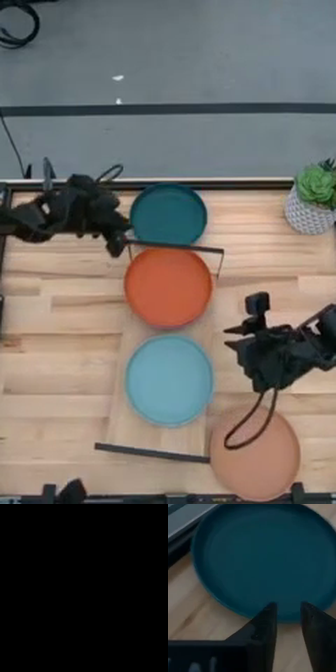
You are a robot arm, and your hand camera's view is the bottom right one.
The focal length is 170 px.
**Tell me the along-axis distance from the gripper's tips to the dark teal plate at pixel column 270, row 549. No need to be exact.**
5 in

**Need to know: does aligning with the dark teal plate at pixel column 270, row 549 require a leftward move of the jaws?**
Yep

